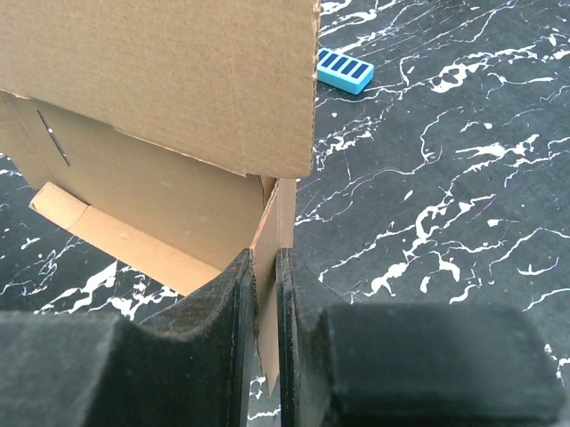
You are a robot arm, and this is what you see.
Question: What's the distance from the claw tips to the box at column 157, row 119 (cm)?
Answer: I estimate 6.8 cm.

Question: How far is the cardboard at column 208, row 80 from where the fingertips are (cm)?
Answer: 7.6 cm from the fingertips.

Question: Would lining up on the small blue striped block at column 347, row 73 mean heading right? Answer yes or no.
Answer: yes

Question: how far ahead along the gripper direction is the small blue striped block at column 347, row 73
Measure in cm.
Answer: 21.7 cm along the approach axis.

